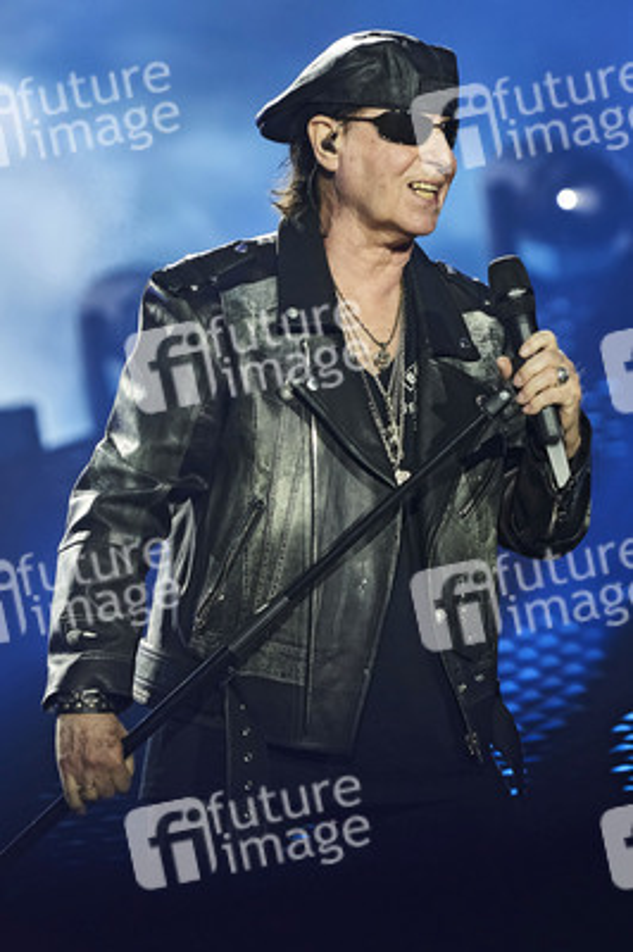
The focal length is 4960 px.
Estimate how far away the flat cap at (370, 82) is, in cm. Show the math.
Edges: (256, 115), (458, 71)
True size ≈ 22.9 cm
Apparent size = √((458 − 256)² + (115 − 71)²) = 207 px
Distance from the camera = focal length × true size ÷ apparent size = 4960 × 22.9 ÷ 207 = 548.7 cm
